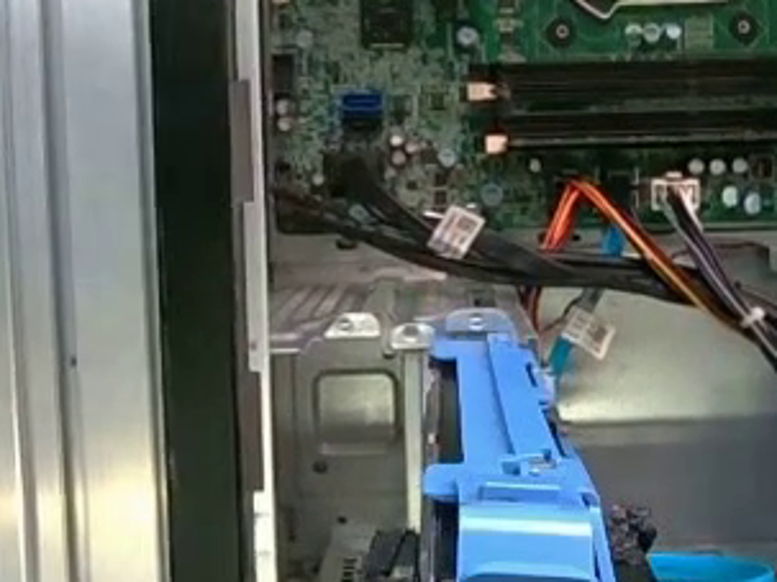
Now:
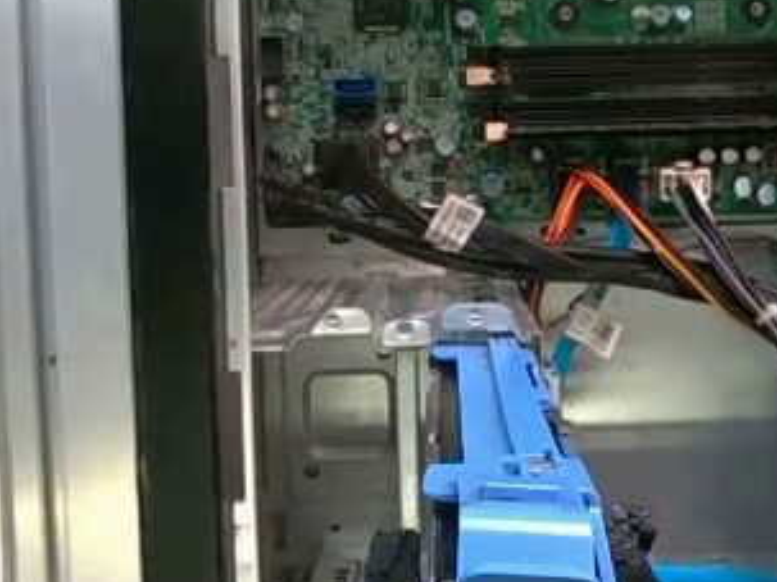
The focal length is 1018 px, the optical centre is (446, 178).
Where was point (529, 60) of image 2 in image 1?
[527, 75]
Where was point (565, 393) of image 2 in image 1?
[561, 392]
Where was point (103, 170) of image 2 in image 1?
[122, 179]
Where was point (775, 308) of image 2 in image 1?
[759, 312]
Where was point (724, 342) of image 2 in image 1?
[711, 343]
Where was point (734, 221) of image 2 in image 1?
[722, 228]
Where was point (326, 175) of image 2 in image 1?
[335, 185]
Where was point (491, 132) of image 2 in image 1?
[491, 144]
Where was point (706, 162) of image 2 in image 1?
[695, 173]
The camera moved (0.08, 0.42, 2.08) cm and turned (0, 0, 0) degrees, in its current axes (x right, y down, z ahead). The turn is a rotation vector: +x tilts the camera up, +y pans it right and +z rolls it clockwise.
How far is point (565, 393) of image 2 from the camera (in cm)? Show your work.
Match in image 1: (561, 392)
Lens distortion: small
With the camera's turn undone = (561, 392) rotated by (0, 0, 0) degrees = (561, 392)
Disparity in x = 561 - 565 = -4 px, too small to triangulate
Depth ~ 41.6 cm
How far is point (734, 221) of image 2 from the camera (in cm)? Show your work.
Match in image 1: (722, 228)
Lens distortion: small
With the camera's turn undone = (722, 228) rotated by (0, 0, 0) degrees = (722, 228)
Disparity in x = 722 - 734 = -12 px
Pixels from centre = 722 - 446 = 276 px
Depth = (focal length * move right - pixels from centre * move ahead) / disparity = (1018 * 0.08 - 276 * 2.08) / (-12) = (81.44 - 574.08) / (-12) = -492.64 / (-12) = 41.1 cm
